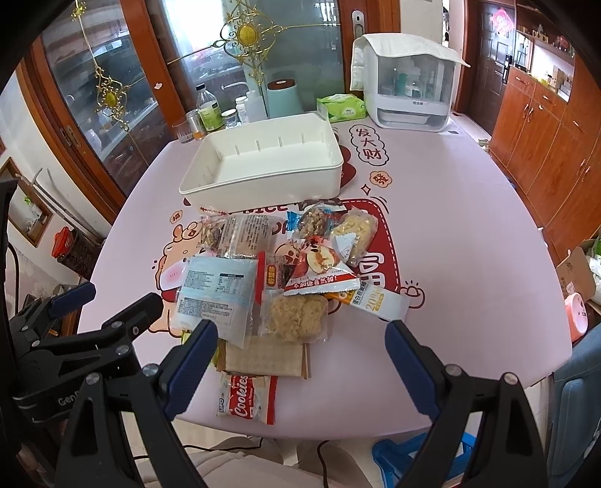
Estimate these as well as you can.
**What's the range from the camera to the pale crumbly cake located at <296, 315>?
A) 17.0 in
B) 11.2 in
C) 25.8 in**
B

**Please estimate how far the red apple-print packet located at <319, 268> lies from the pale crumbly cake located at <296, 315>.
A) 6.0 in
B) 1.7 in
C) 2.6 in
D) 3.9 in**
C

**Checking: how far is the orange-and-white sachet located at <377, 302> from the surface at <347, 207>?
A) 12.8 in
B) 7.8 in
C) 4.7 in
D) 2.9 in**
B

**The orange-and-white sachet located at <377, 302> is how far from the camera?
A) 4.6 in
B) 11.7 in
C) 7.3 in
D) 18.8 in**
B

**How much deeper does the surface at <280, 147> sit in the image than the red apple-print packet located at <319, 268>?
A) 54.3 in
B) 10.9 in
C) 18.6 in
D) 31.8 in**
B

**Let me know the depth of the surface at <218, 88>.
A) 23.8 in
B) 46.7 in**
A

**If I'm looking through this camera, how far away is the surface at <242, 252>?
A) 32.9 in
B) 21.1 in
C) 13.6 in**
C

